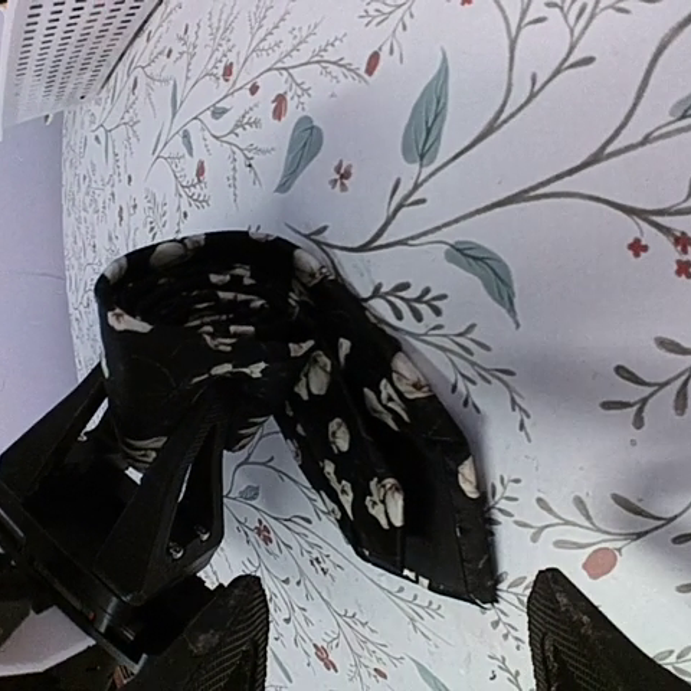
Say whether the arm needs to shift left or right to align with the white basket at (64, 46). Left.
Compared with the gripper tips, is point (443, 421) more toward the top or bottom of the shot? Top.
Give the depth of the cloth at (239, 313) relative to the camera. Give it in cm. 15.3 centimetres.
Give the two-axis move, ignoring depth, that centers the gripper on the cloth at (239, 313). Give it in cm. Left 5.0 centimetres and up 3.0 centimetres.
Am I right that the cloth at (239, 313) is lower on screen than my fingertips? No.
